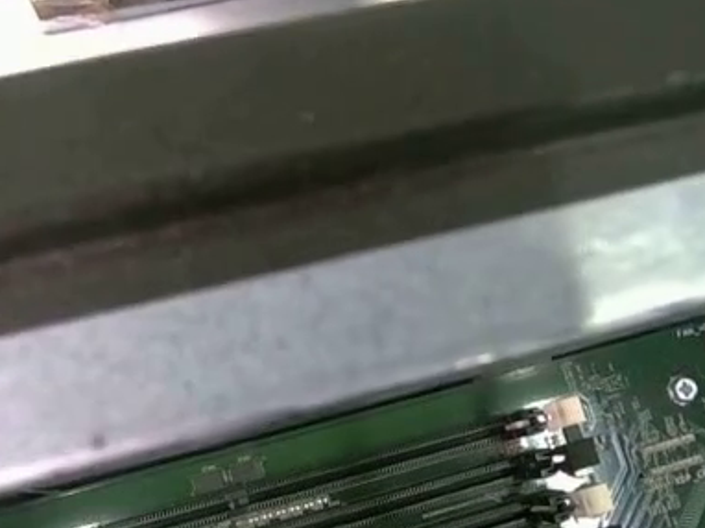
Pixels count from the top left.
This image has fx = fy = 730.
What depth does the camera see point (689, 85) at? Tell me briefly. Point (689, 85) has a depth from the camera of 3.9 cm.
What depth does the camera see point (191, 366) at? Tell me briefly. Point (191, 366) has a depth from the camera of 3.3 cm.
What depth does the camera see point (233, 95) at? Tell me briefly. Point (233, 95) has a depth from the camera of 3.6 cm.
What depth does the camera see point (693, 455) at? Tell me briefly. Point (693, 455) has a depth from the camera of 18.8 cm.
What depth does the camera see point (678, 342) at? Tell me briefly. Point (678, 342) has a depth from the camera of 19.6 cm.
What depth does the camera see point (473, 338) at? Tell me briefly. Point (473, 338) has a depth from the camera of 3.5 cm.
